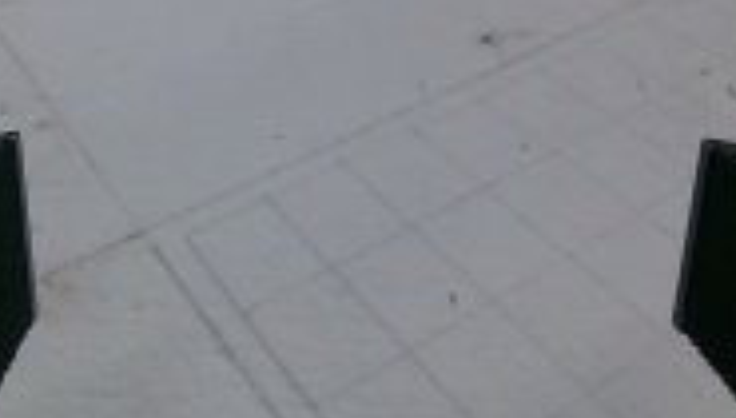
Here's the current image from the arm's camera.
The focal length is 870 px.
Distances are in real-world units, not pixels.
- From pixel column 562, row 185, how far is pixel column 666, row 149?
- 28 millimeters
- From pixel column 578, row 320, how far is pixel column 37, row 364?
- 99 millimeters
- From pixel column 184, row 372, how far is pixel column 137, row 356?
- 10 millimeters
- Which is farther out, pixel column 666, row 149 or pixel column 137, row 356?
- Pixel column 666, row 149
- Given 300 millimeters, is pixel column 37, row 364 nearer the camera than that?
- Yes
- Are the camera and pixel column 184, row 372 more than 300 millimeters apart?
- No
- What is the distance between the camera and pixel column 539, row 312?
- 166 millimeters
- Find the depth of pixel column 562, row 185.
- 191 millimeters
